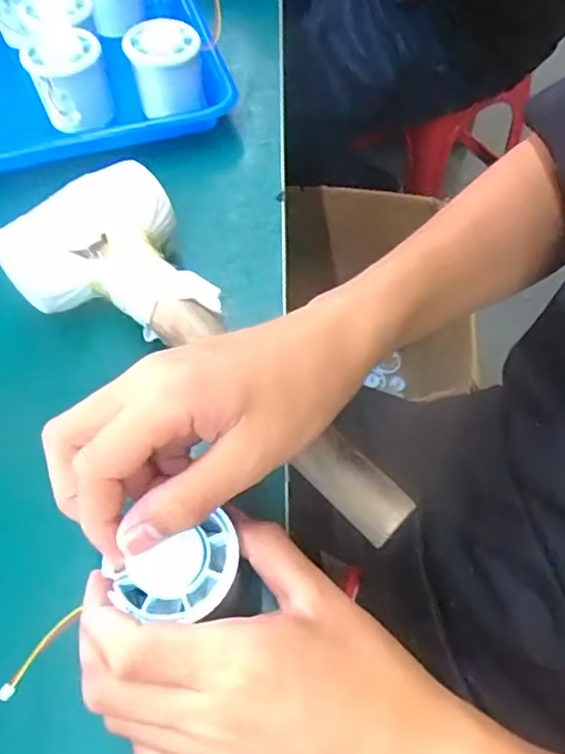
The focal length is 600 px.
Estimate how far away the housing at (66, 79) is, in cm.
46.1
